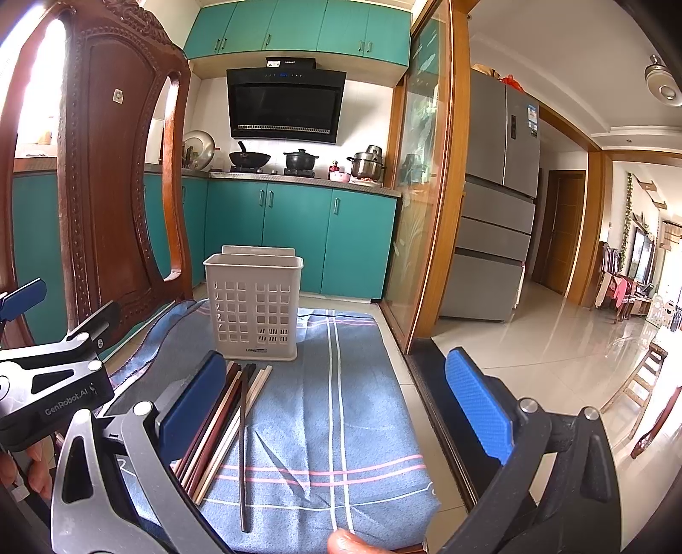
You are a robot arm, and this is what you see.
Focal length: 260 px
> Now find how far the surface at (x=366, y=110) is from the surface at (x=380, y=471). (in metres) Number only.
2.35
> Tell me how far into the scene the surface at (x=508, y=378) sits, measured from the camera. (in metres) Number only.
1.10
> Report the depth value at the surface at (x=380, y=471). (in metres) Number only.
0.20
> Depth-wise, which is further back, the surface at (x=183, y=370) or the surface at (x=551, y=359)?
surface at (x=551, y=359)
> What's the range from the camera to the surface at (x=498, y=190) (metres)? Number only.
1.47
> Camera distance of the surface at (x=351, y=231) (metres)? Number only.
1.68
> How far back from the lens is the surface at (x=366, y=110) (metres)? Number only.
1.90
> Kindly provide the distance between the surface at (x=351, y=231) and the surface at (x=508, y=378). (in metres) Number only.
1.30
